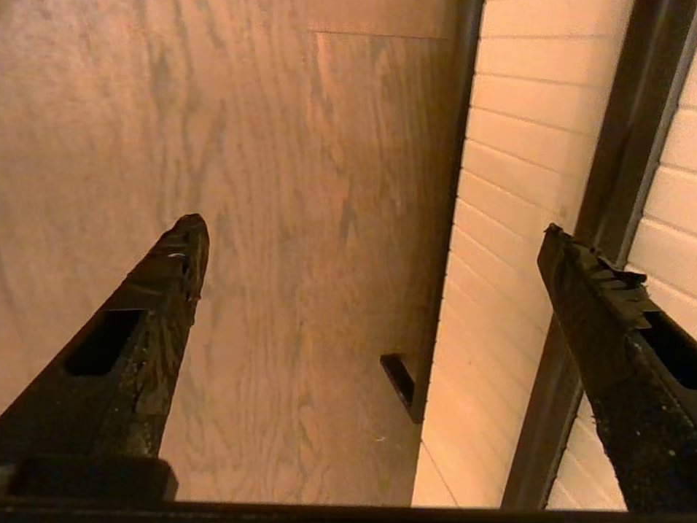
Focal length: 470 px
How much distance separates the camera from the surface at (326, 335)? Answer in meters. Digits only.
0.512
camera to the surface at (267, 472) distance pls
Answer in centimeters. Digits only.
56.8
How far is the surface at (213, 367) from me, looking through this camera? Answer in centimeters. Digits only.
48.6
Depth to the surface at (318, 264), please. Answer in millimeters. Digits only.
474
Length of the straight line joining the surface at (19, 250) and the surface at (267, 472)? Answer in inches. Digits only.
14.6
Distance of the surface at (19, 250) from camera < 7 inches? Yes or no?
No.
